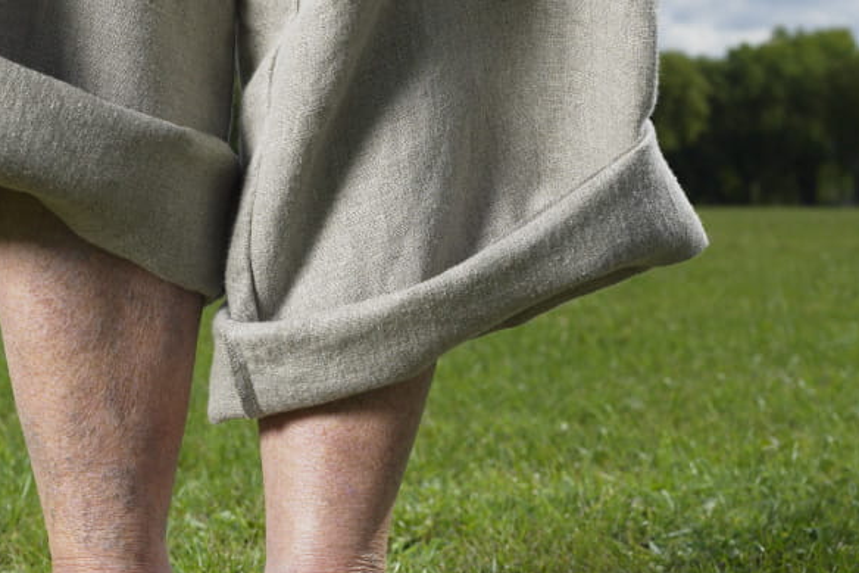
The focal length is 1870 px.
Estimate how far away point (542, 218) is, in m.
1.115
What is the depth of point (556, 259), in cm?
111.5
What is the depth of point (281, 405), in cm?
113.2
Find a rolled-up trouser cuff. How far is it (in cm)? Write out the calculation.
Location: (461, 295)
Endpoints: (209, 410), (686, 202)
Span in the image = sqrt((686 - 209)**2 + (410 - 202)**2) = 520 px
True span ~ 31.0 cm
Depth = focal length * true span / span in the image = 1870 * 31.0 / 520 = 111.5 cm
